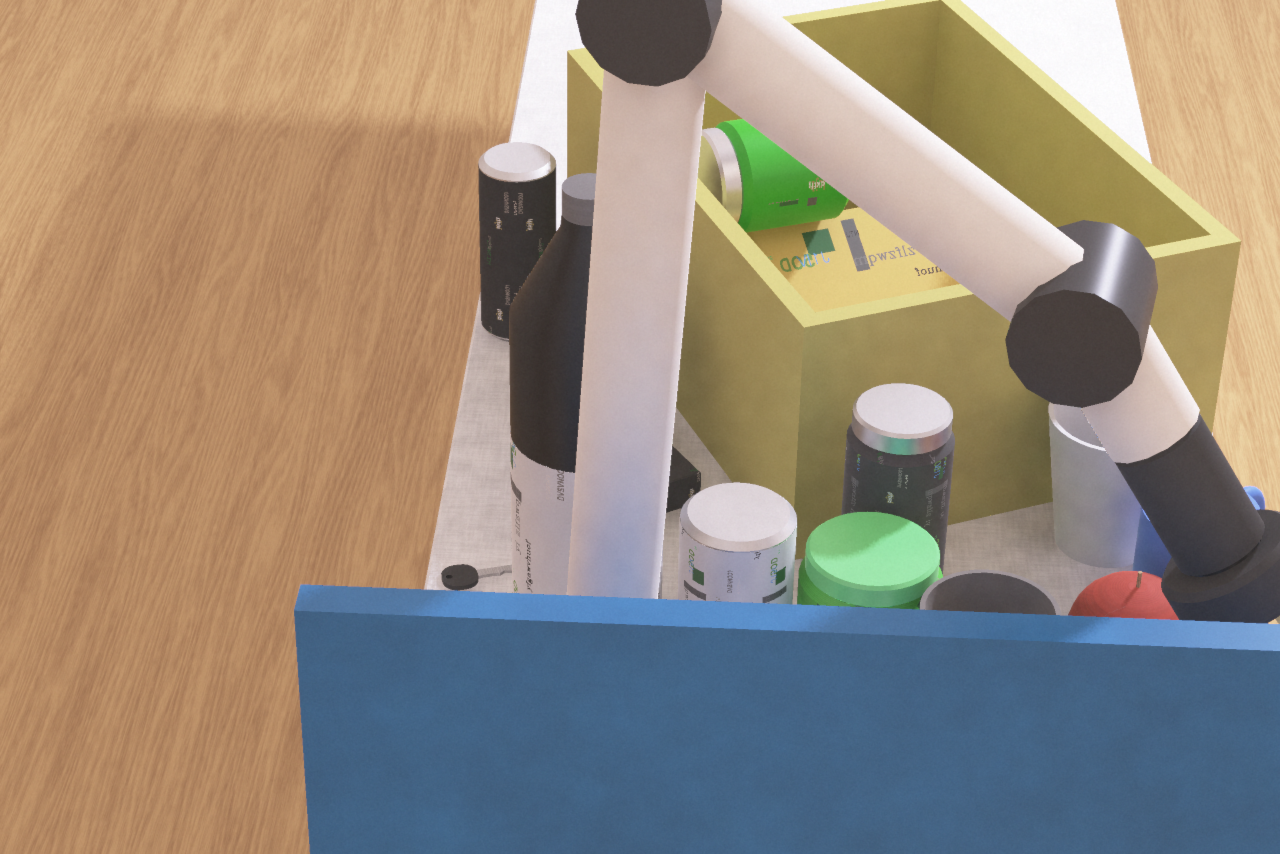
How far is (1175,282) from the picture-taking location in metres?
1.742

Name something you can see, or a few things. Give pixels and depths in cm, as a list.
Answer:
- can (512, 224): 189.9 cm

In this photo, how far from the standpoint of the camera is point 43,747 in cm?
260.1

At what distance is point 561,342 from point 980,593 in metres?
0.283

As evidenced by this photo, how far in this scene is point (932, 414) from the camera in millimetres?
1612

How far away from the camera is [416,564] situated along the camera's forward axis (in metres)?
2.851

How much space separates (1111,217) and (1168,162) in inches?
70.82

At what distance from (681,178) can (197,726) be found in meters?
1.463

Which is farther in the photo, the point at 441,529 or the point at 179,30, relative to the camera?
the point at 179,30

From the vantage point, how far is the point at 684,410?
1874mm

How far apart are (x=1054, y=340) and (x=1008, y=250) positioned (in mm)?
46

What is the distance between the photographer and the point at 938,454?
1609 mm

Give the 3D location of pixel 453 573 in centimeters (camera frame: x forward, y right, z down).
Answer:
(172.0, -11.5, 9.0)

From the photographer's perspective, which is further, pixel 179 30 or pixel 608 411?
pixel 179 30

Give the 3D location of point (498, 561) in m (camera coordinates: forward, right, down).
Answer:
(1.737, -0.088, 0.084)

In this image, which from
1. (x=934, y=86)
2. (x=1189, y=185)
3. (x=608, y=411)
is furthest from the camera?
(x=1189, y=185)

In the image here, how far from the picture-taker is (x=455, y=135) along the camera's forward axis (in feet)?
11.967

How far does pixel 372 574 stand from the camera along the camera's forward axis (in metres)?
2.836
